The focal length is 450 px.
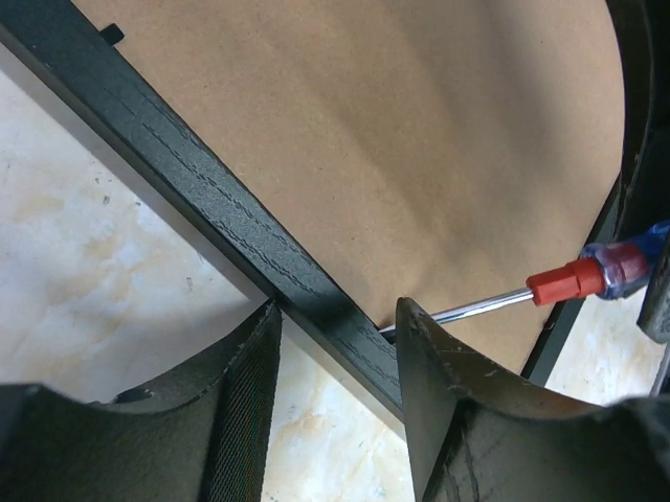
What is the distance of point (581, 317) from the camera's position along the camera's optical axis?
0.27 meters

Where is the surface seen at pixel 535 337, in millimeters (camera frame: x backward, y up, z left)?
(-224, -43, -100)

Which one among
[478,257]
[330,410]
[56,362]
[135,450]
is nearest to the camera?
[135,450]

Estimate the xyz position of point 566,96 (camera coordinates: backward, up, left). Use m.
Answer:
(-0.238, 0.082, -0.123)

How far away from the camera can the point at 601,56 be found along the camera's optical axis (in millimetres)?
257

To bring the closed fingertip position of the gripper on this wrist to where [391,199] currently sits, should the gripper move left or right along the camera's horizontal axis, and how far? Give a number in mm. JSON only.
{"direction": "right", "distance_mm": 20}

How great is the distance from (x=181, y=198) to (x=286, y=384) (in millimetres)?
73

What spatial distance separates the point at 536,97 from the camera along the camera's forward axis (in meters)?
0.22

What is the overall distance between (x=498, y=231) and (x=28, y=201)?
0.586 ft

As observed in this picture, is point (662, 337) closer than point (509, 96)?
Yes

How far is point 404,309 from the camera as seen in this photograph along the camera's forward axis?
0.13 metres

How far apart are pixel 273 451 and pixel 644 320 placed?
135 mm

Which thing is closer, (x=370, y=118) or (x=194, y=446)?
(x=194, y=446)

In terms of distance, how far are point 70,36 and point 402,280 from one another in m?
0.13

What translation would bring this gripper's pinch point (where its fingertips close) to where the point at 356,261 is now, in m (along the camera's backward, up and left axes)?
(-0.012, 0.015, -0.007)

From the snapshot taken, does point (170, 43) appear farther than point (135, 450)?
Yes

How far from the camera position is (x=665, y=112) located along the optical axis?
137 mm

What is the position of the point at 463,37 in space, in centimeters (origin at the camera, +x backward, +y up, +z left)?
(-19.0, 9.1, -5.4)

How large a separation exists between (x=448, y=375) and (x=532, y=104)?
7.18 inches

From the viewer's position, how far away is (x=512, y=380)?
0.08m

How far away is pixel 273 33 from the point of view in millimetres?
142

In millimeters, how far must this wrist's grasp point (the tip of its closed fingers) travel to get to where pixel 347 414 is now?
49

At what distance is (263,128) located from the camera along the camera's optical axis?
0.14 m

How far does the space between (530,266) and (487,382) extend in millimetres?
156

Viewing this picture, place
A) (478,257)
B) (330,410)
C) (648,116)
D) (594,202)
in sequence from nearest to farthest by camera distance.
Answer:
(648,116), (330,410), (478,257), (594,202)

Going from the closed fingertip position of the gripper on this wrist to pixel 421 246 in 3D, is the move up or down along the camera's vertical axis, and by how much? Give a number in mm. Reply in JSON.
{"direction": "up", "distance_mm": 21}

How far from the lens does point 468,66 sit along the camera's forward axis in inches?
7.57
